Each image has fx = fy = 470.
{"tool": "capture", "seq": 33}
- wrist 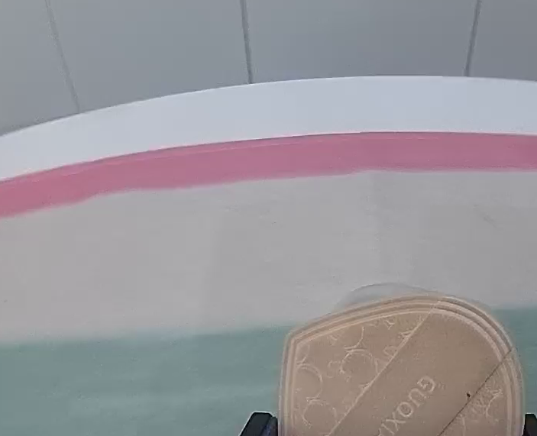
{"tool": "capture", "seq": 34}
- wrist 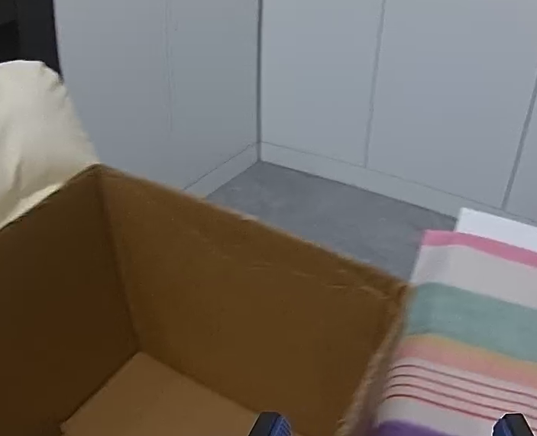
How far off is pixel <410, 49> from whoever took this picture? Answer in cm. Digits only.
125.4
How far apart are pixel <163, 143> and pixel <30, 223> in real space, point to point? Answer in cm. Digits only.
104.5
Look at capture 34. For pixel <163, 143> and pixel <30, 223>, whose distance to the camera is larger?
pixel <163, 143>
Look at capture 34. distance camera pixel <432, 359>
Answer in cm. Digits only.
40.7
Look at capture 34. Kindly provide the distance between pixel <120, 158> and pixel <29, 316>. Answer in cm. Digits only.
92.6
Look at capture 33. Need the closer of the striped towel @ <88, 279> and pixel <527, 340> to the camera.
pixel <527, 340>
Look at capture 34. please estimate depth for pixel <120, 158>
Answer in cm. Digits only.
121.7
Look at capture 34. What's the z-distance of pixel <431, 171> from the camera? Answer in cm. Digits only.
139.4
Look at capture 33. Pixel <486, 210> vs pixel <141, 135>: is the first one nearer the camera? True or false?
true
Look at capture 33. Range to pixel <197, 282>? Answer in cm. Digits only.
17.5
